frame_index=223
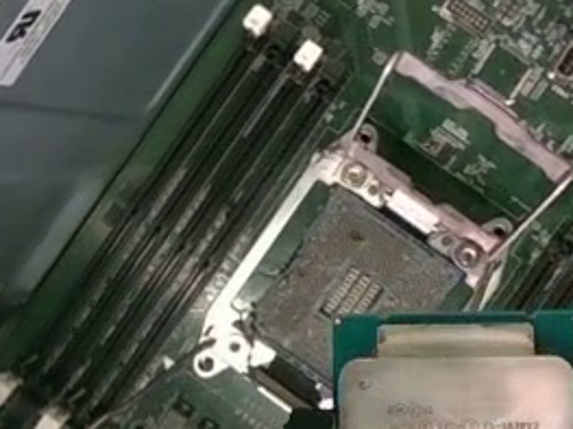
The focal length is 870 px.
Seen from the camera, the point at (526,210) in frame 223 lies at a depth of 29 cm.
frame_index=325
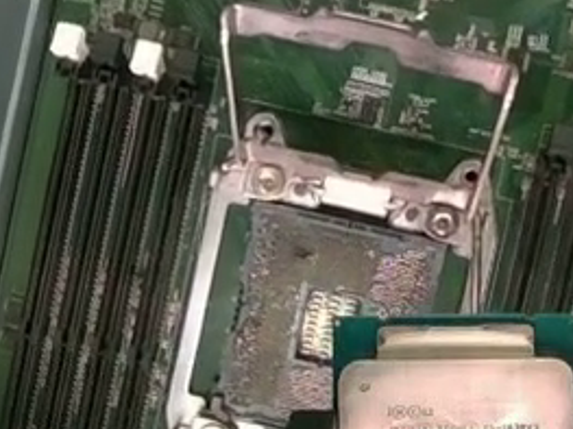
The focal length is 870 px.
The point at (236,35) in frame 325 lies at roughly 23 cm from the camera.
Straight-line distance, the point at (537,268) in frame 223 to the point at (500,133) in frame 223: 5 cm.
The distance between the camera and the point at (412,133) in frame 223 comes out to 29 cm.
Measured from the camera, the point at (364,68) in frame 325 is 22 cm away.
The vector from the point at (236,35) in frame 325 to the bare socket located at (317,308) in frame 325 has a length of 7 cm.
